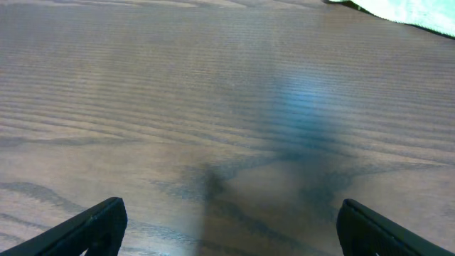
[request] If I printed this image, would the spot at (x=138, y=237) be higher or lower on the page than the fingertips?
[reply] lower
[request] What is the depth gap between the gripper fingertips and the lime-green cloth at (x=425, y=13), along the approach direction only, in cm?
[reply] approximately 20.3 centimetres
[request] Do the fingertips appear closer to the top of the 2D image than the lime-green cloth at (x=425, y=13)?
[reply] no
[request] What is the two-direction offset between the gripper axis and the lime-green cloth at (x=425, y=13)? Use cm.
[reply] 21.0 centimetres to the right, then 7.4 centimetres up
